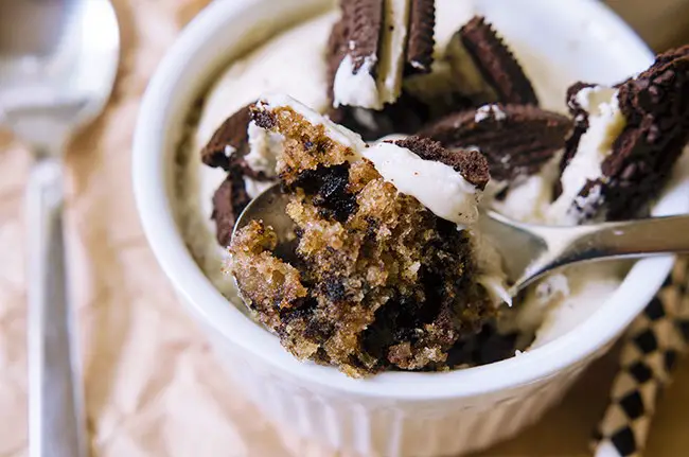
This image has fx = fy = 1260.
| sensor-to-chocolate sandwich cookie piece seen at (505, 137) distance | 22.0 cm. |
